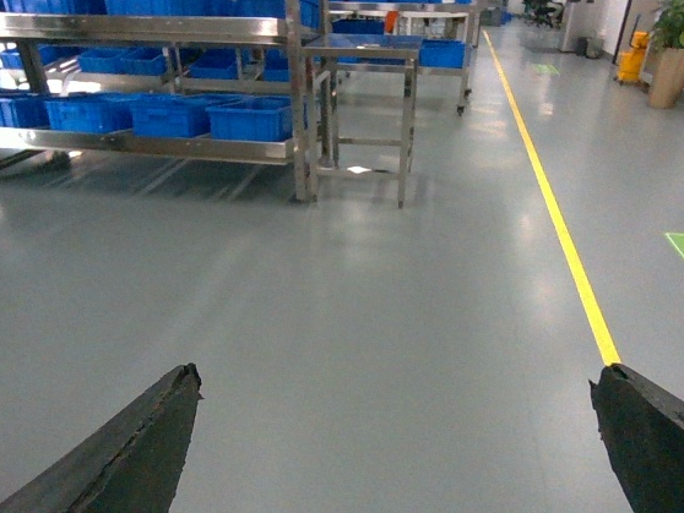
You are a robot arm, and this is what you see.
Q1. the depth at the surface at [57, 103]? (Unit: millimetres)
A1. About 2482mm

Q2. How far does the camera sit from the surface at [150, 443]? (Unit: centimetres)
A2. About 7.9cm

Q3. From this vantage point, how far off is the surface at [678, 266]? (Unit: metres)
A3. About 2.068m

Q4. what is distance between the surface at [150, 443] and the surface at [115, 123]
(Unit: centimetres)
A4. About 283.4cm

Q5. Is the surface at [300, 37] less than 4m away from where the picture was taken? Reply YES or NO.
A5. YES

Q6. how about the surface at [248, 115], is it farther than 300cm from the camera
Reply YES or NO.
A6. NO

